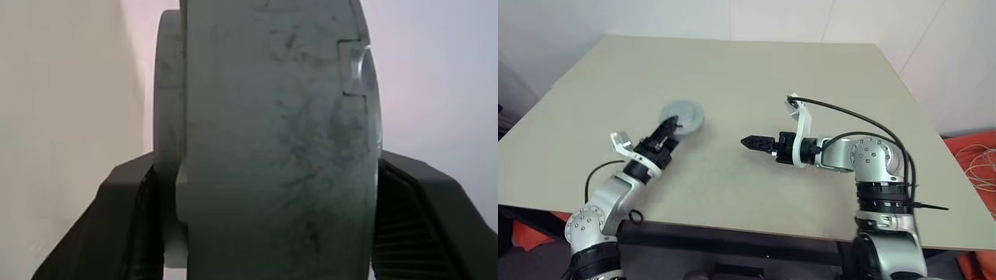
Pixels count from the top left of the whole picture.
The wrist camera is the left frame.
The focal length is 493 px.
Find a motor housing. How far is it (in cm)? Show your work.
Position in the image: (270, 145)
Endpoints: (185, 139), (380, 139)
Size in the image = 380 - 185 = 195 px
True size ≈ 3.1 cm
Distance from the camera = focal length · true size / size in the image = 493 · 3.1 / 195 = 7.8 cm
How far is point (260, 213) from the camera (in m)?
0.077
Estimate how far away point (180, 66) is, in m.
0.086
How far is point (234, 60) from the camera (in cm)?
8.1
